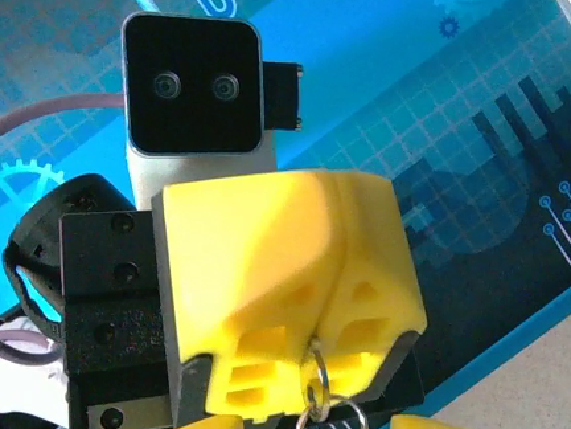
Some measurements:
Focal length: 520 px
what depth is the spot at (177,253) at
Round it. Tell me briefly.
Along the camera's viewing axis, the spot at (177,253) is 9 cm out.
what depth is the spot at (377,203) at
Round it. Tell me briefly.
Along the camera's viewing axis, the spot at (377,203) is 9 cm out.
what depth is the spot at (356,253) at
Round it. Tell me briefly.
Along the camera's viewing axis, the spot at (356,253) is 8 cm out.
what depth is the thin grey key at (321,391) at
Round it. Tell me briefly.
Along the camera's viewing axis, the thin grey key at (321,391) is 11 cm out.
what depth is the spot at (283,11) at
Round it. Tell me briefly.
Along the camera's viewing axis, the spot at (283,11) is 74 cm out.
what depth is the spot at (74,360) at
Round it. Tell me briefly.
Along the camera's viewing axis, the spot at (74,360) is 14 cm out.
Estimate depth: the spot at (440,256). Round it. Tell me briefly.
In camera coordinates, the spot at (440,256) has a depth of 77 cm.
